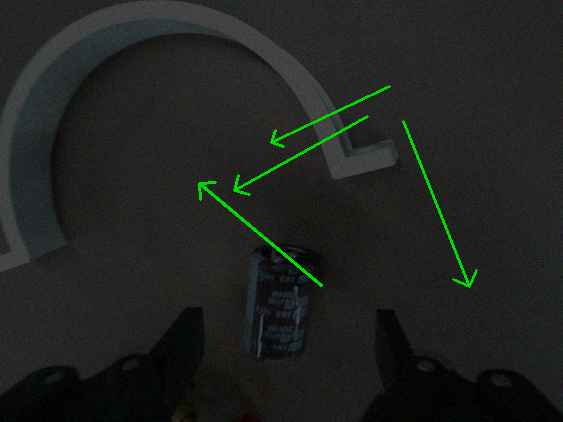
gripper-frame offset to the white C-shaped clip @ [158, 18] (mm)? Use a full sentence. Along the gripper's own axes, the white C-shaped clip @ [158, 18] is offset from the fingertips by 54mm left, 136mm up and 2mm forward.
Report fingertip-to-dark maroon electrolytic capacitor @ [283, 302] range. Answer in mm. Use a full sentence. The gap from the gripper tips to the dark maroon electrolytic capacitor @ [283, 302] is around 17mm.
